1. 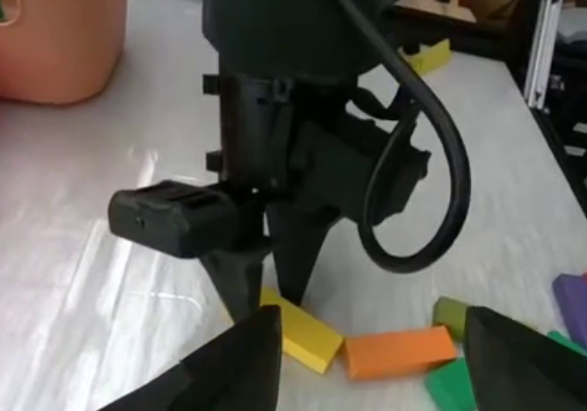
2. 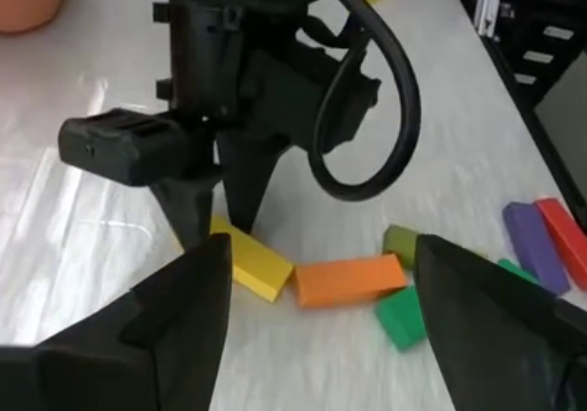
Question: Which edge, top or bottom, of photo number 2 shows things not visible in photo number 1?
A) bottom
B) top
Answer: A

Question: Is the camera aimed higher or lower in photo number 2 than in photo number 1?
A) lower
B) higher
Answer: A

